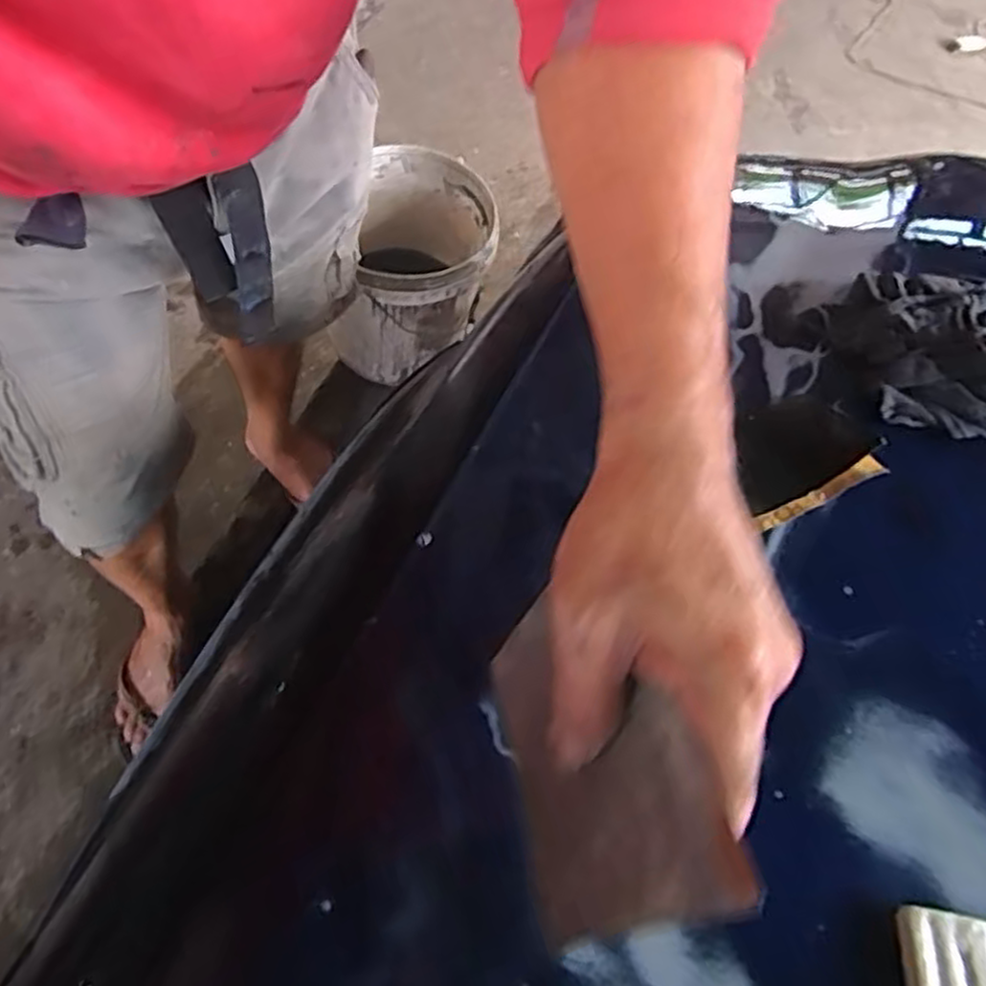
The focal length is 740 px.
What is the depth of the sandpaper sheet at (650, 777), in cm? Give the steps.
Opposite edges: (541, 592), (614, 935)
True size ≈ 13.4 cm
Apparent size = √((614 − 541)² + (935 − 592)²) = 351 px
Distance from the camera = focal length × true size ÷ apparent size = 740 × 13.4 ÷ 351 = 28.3 cm
